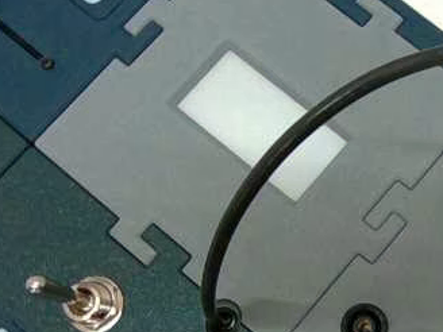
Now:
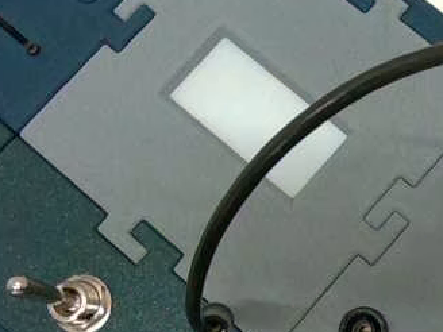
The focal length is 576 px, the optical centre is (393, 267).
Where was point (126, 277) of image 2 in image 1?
[137, 278]
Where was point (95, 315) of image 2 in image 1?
[107, 314]
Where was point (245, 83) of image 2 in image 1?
[249, 93]
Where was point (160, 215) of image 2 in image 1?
[169, 218]
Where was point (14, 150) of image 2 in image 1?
[29, 159]
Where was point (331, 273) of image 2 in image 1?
[333, 271]
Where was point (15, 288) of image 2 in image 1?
[33, 287]
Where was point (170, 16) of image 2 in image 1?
[178, 31]
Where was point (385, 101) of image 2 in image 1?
[382, 109]
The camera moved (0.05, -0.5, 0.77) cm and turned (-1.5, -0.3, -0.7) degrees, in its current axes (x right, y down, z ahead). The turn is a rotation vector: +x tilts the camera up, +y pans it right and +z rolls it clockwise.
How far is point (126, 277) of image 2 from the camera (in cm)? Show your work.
Same point in image 1: (137, 278)
Lens distortion: small
Corrected for the turn = (137, 278) rotated by (1.5, 0.3, 0.7) degrees = (141, 260)
Disparity in y = 260 − 277 = -17 px
Pixels from centre = 260 − 267 = -7 px
Depth = (focal length × move down − pixels from centre × move ahead) ÷ disparity = (576 × (-0.5) − (-7) × 0.77) ÷ (-17) = (-288 − (-5.39)) ÷ (-17) = -282.61 ÷ (-17) = 16.6 cm
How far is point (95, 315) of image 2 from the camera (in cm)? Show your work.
Same point in image 1: (107, 314)
Lens distortion: small
Corrected for the turn = (107, 314) rotated by (1.5, 0.3, 0.7) degrees = (111, 295)
Disparity in y = 295 − 315 = -20 px
Pixels from centre = 295 − 267 = 28 px
Depth = (focal length × move down − pixels from centre × move ahead) ÷ disparity = (576 × (-0.5) − 28 × 0.77) ÷ (-20) = (-288 − 21.56) ÷ (-20) = -309.56 ÷ (-20) = 15.5 cm
